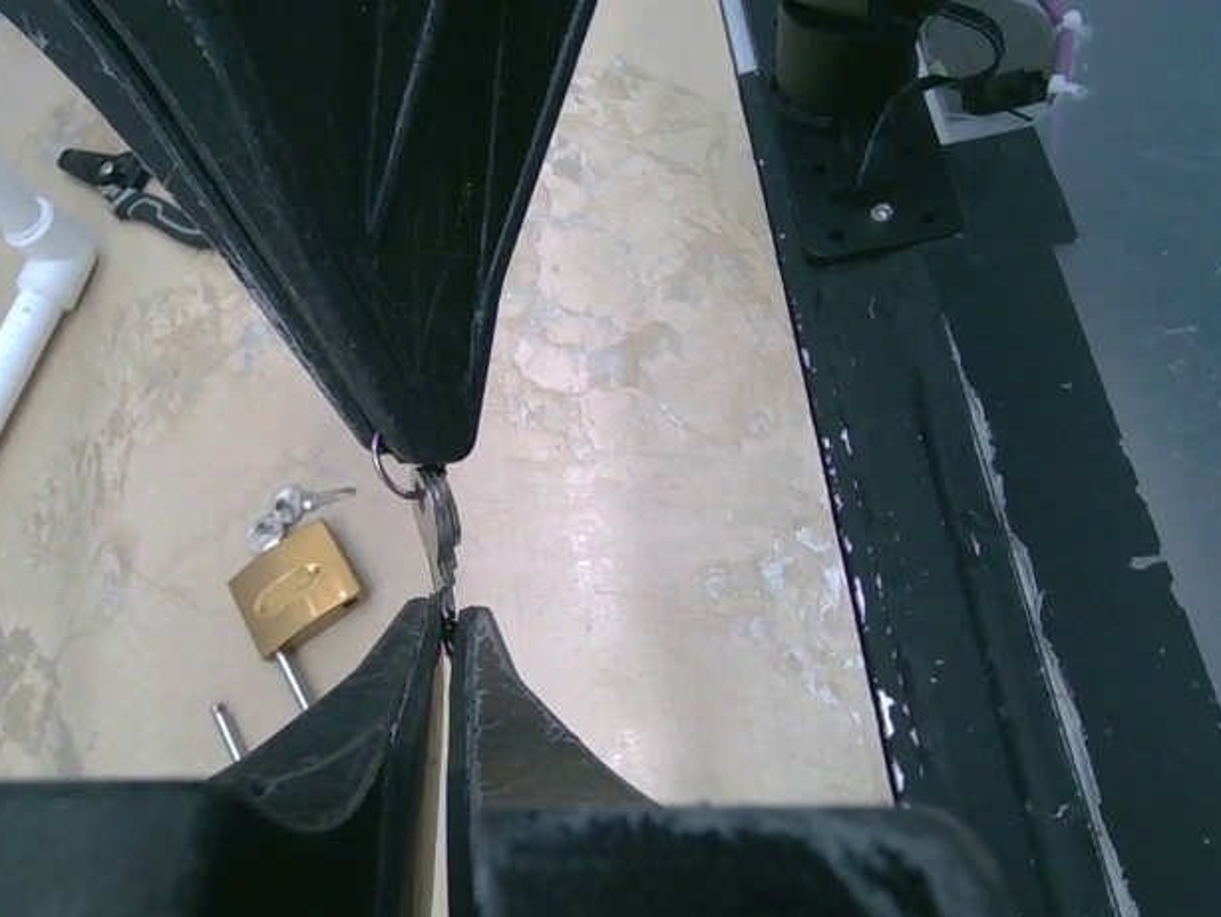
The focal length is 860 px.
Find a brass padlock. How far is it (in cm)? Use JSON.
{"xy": [299, 587], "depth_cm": 39.8}
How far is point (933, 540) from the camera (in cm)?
34.6
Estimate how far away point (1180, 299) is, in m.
0.352
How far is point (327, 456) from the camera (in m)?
0.440
